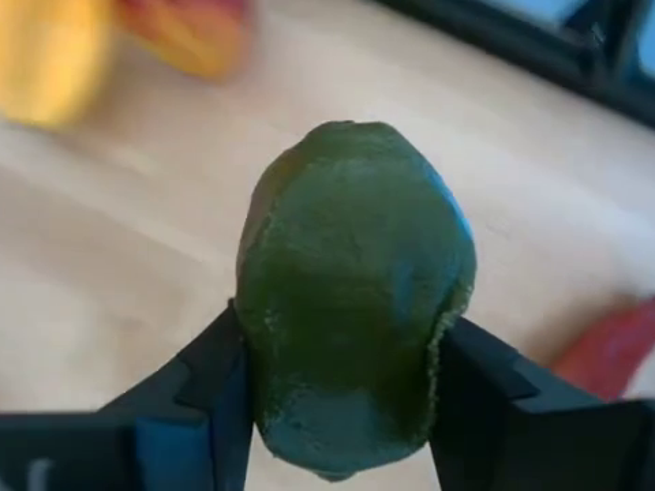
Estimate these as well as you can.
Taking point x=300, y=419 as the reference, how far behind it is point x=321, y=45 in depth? Just about 20.0cm.
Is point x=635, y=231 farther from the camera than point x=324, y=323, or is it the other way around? The more distant is point x=635, y=231.
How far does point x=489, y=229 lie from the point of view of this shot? I'd say 28.4cm.
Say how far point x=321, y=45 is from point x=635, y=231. About 23.2cm, straight-line.
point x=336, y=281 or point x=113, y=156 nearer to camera Point x=336, y=281 is the nearer one.
